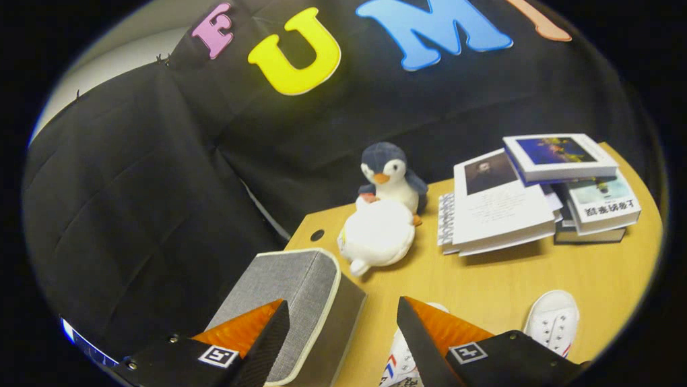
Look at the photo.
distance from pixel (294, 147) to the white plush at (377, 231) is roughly 0.56 metres
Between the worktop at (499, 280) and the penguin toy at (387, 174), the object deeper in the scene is the penguin toy.
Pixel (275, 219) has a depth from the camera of 1.21 metres.
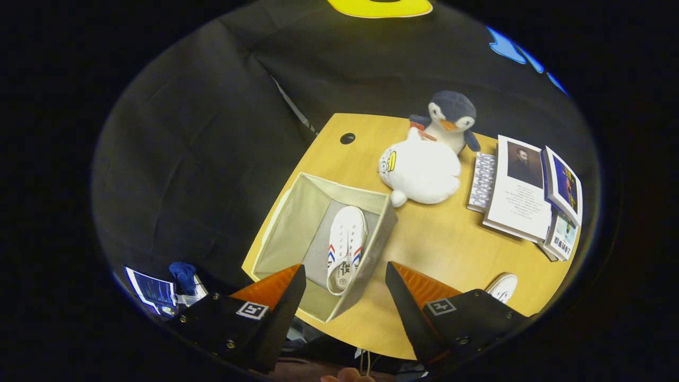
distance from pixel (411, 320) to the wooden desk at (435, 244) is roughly 0.33 metres
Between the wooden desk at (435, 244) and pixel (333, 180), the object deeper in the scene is pixel (333, 180).
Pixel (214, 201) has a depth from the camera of 0.75 metres.
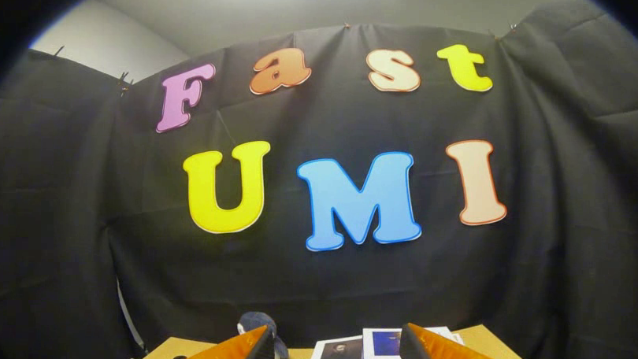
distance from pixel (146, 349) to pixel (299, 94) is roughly 1.54 metres
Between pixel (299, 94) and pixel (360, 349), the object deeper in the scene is pixel (299, 94).
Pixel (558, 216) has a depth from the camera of 0.59 metres.
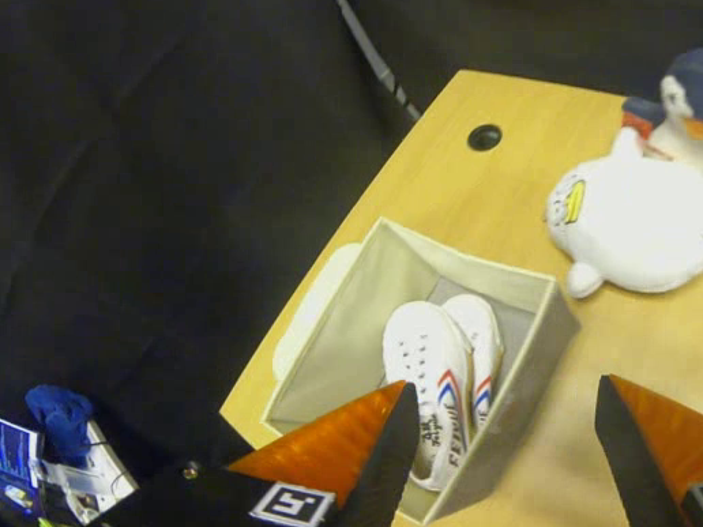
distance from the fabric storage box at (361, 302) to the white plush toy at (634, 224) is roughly 0.29 metres
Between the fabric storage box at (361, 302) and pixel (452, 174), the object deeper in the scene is pixel (452, 174).
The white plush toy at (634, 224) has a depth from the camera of 0.37 metres.
